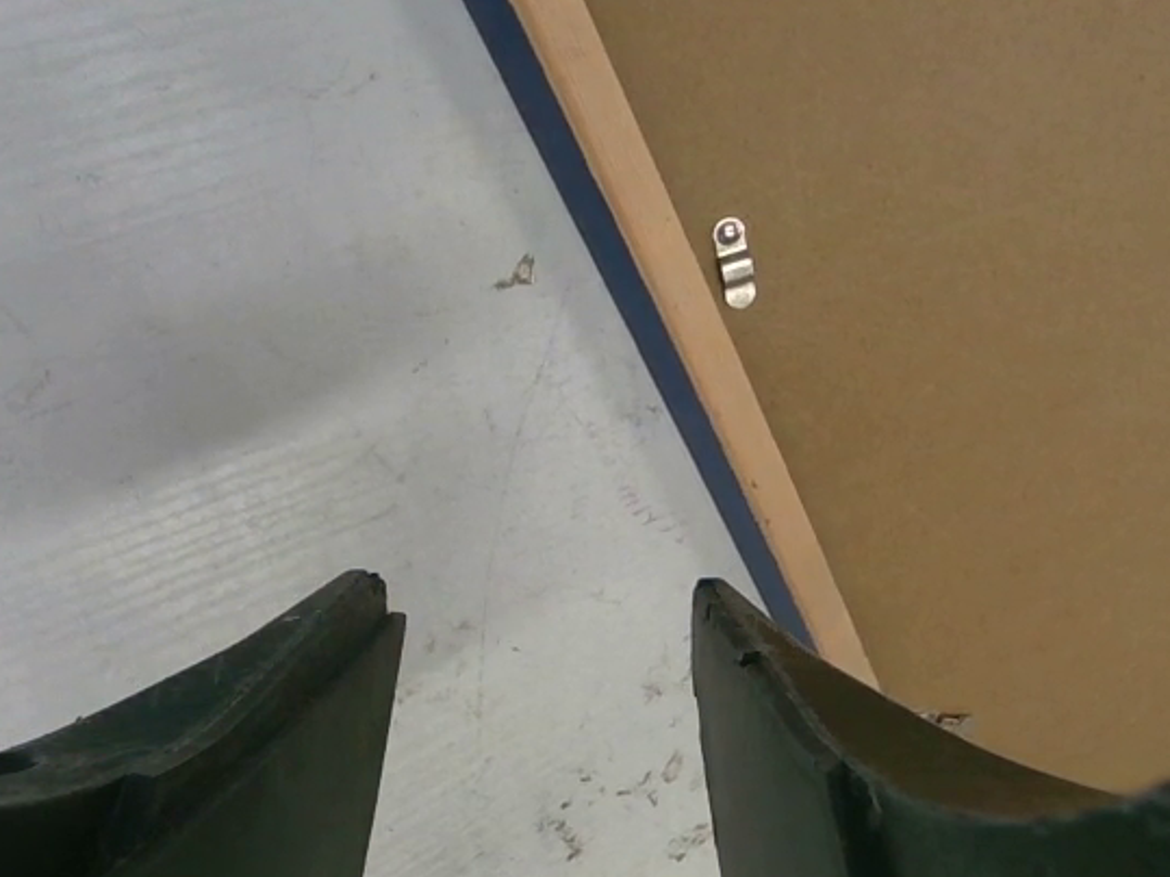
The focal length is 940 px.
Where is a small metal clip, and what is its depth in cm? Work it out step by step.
Location: (732, 231)
Opposite edges: (725, 218), (744, 307)
Span in the image = sqrt((744 - 725)^2 + (307 - 218)^2) = 91 px
Actual span ≈ 2.2 cm
Depth = focal length * actual span / span in the image = 940 * 2.2 / 91 = 22.7 cm
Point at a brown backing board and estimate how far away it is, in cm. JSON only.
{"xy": [1101, 176], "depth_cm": 26.3}
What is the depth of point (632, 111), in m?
0.197
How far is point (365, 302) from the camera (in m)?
0.200
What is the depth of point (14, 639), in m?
0.184
